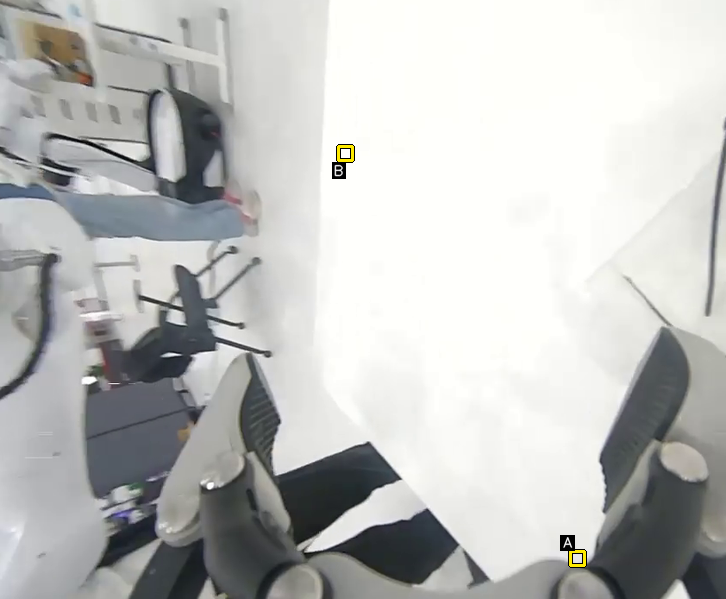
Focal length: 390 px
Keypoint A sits 0.24 meters from the camera.
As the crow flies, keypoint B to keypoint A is 0.42 meters.
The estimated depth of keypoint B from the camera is 0.42 meters.
